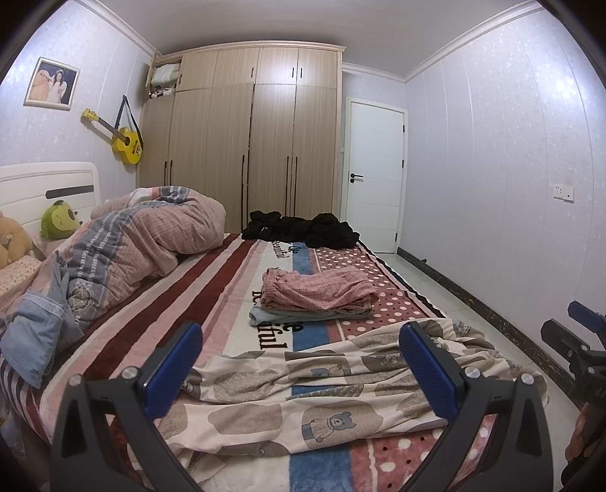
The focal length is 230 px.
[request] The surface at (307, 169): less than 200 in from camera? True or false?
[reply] true
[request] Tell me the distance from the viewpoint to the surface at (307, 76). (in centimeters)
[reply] approx. 182.8 cm
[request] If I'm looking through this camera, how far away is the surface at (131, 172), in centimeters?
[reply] approx. 188.4 cm
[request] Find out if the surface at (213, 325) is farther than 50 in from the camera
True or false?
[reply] false
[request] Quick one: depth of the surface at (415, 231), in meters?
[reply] approx. 2.623 m
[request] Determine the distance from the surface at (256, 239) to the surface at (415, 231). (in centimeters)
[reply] approx. 213.3 cm
